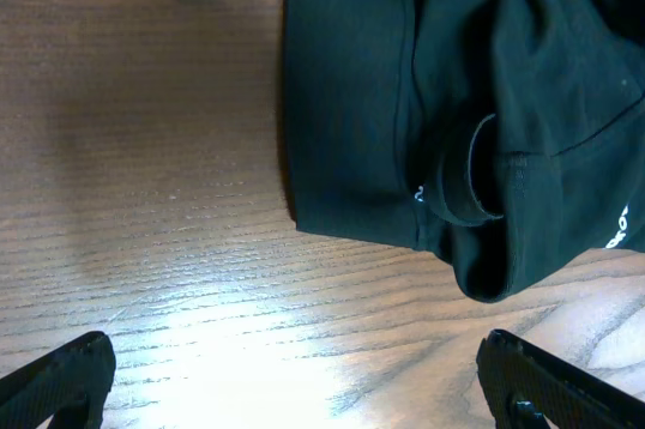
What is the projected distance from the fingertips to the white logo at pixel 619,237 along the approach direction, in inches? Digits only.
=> 5.2
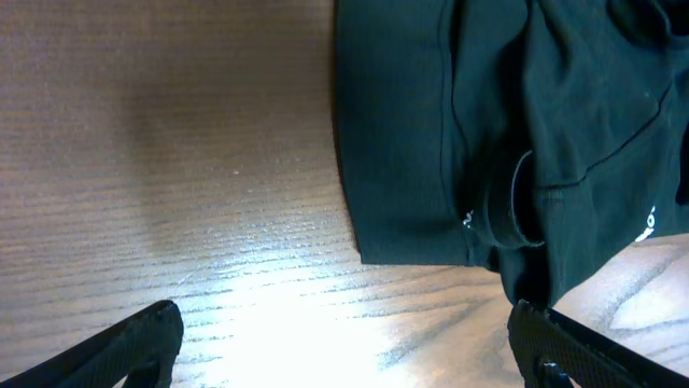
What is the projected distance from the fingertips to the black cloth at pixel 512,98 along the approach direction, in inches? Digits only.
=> 5.3
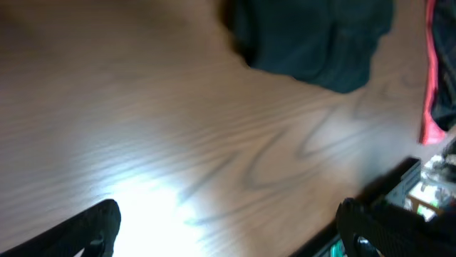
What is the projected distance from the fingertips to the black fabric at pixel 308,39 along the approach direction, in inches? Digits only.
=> 7.8
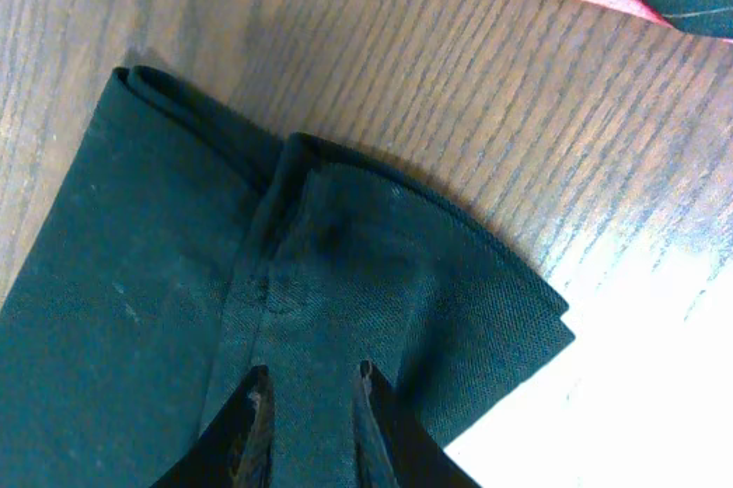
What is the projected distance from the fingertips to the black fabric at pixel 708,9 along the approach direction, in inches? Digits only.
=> 1.9
